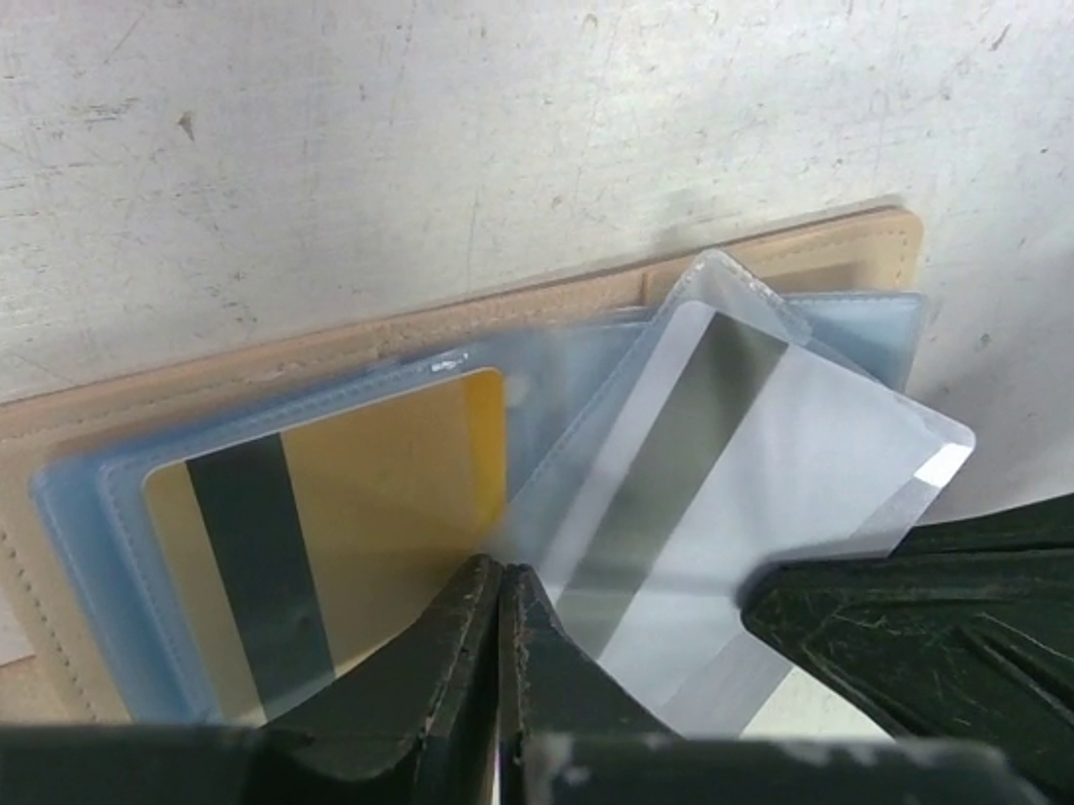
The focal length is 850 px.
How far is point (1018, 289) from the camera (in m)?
0.182
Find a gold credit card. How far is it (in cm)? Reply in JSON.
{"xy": [321, 521], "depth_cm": 13.2}
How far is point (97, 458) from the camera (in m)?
0.116
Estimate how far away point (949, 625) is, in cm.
14.2
